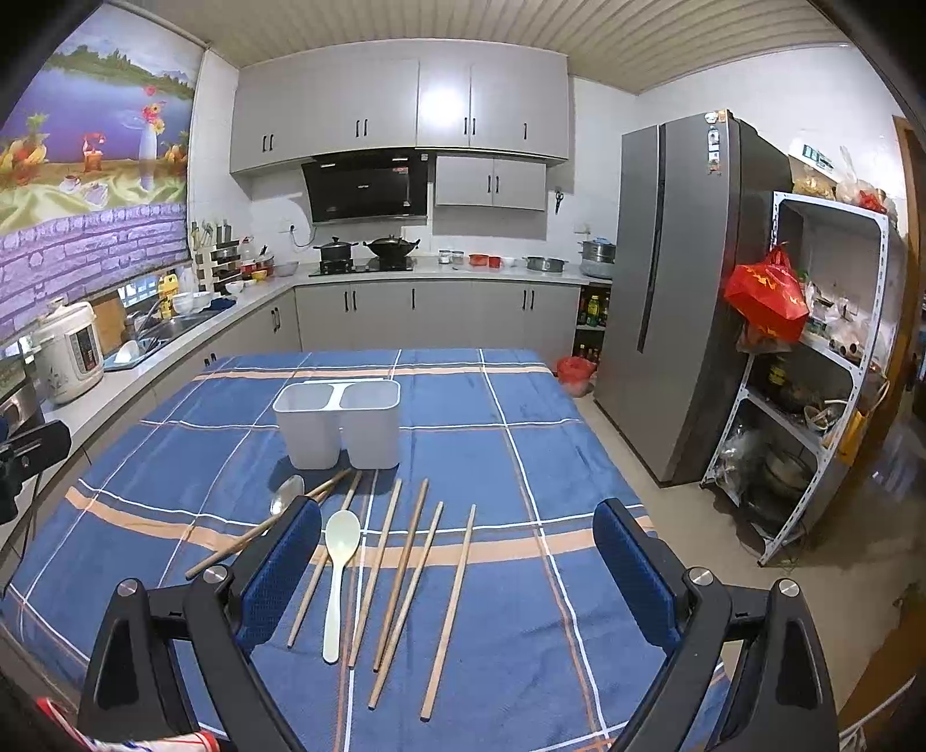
(1) Taking the white spoon near (342,534) as the fixed target, in which direction, right or left, must the grey fridge near (699,179) travel within the frame?
[A] left [B] right
Solution: A
(2) To get the white two-compartment utensil holder near (319,416) over to the grey fridge near (699,179), would it have to go right or left in the image?
[A] right [B] left
Solution: A
(3) To get to the white spoon near (342,534), which way along the depth axis does the grey fridge near (699,179) move, closer to the camera or farther from it?
[A] farther [B] closer
Solution: B
(4) Is the white two-compartment utensil holder near (319,416) too wide for the jaws at an opening of 9 inches?
[A] No [B] Yes
Solution: A
(5) In the camera image, is the grey fridge near (699,179) up or down from the white spoon near (342,534)?
[A] up [B] down
Solution: A
(6) Which vertical direction in the image is the grey fridge near (699,179) from the white two-compartment utensil holder near (319,416)? Pick up or down.
[A] up [B] down
Solution: A
